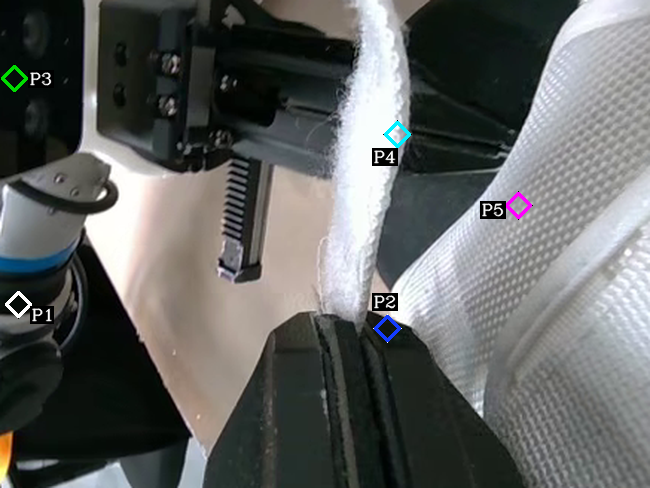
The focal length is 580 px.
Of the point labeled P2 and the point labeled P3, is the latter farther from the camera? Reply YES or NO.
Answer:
YES.
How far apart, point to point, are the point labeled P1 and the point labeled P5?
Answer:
About 23.8 cm.
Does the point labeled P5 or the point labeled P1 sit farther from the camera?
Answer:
The point labeled P1.
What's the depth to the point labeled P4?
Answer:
About 9.2 cm.
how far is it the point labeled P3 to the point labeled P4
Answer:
About 7.8 cm.
